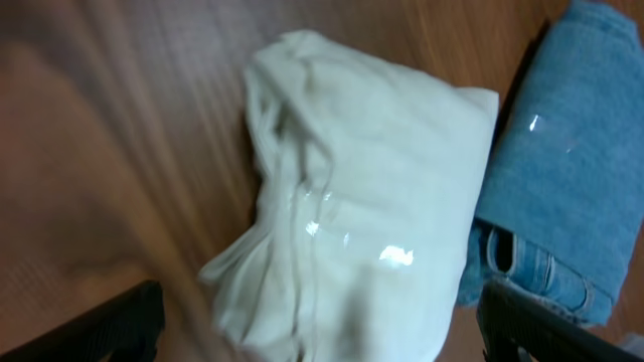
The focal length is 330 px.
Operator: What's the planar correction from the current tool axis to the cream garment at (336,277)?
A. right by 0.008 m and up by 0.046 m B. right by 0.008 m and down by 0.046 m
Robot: B
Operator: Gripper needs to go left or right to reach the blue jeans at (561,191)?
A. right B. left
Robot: A
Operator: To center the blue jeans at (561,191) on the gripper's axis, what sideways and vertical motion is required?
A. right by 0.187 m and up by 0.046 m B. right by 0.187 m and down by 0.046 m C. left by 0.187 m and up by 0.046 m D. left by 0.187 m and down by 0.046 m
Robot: B
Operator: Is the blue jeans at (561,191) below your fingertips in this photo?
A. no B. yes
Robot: A
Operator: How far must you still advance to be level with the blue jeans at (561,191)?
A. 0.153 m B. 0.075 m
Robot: A
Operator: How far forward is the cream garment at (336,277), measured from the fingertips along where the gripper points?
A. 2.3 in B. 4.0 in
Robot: A
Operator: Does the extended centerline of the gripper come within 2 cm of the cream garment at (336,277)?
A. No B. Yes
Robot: A
